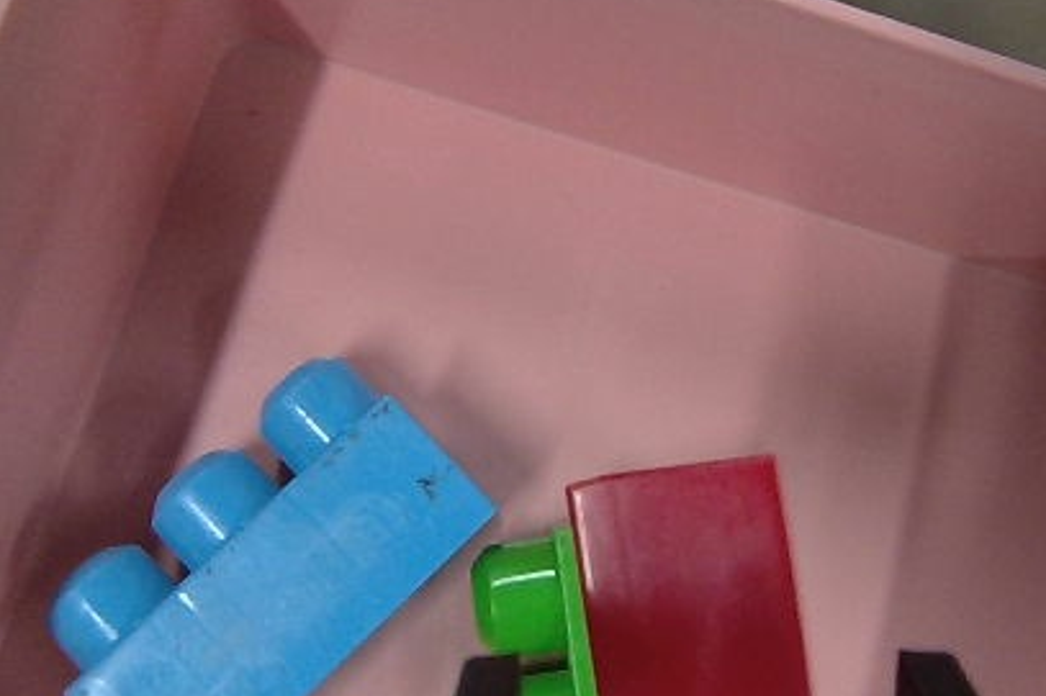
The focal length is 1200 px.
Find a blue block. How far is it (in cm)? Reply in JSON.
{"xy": [194, 663], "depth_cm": 26.4}
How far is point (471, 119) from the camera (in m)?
0.327
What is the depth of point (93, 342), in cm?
29.9
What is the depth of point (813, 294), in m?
0.330
